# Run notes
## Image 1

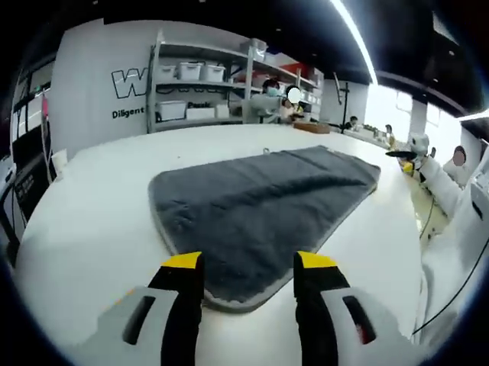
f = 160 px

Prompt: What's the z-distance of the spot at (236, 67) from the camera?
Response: 261.9 centimeters.

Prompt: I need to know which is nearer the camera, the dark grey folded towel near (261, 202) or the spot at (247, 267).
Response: The spot at (247, 267).

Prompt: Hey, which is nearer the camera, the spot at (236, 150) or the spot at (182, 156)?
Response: The spot at (182, 156).

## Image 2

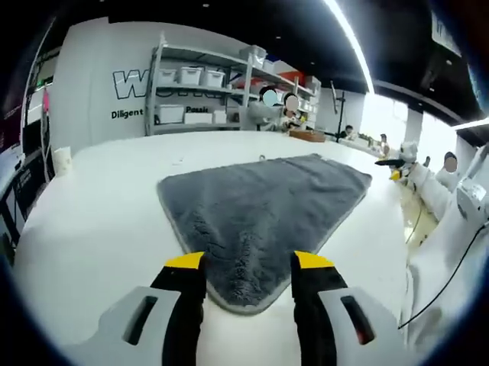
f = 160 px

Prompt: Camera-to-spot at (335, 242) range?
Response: 20.8 centimeters.

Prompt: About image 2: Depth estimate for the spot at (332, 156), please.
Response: 85.6 centimeters.

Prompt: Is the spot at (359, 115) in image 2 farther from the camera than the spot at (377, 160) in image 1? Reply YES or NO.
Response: YES.

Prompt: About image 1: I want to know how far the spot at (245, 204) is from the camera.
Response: 23.7 centimeters.

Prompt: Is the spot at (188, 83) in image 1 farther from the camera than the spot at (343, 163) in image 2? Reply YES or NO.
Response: YES.

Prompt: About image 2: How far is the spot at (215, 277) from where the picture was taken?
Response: 14.0 centimeters.

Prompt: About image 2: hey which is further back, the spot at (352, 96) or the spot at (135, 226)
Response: The spot at (352, 96).

